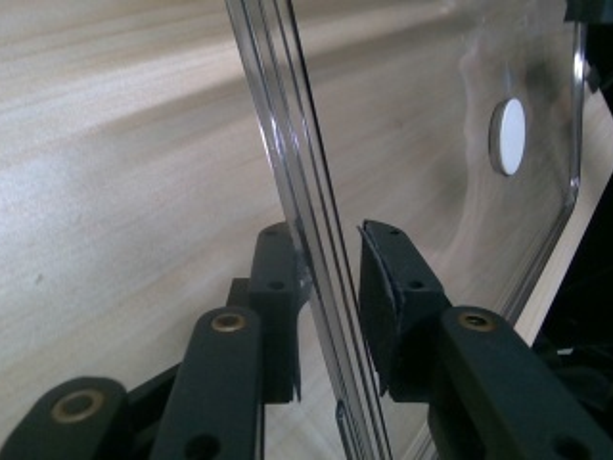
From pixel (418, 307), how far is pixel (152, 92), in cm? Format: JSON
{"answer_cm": 11.0}
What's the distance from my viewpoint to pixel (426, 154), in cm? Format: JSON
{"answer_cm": 22.5}
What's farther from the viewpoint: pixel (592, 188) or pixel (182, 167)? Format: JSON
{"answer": "pixel (592, 188)"}
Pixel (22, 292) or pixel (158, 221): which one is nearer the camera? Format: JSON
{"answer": "pixel (22, 292)"}
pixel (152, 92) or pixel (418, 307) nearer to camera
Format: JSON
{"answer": "pixel (418, 307)"}
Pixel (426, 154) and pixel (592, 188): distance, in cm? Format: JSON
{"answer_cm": 25.8}
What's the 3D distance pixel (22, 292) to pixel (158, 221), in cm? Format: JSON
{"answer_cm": 4.1}
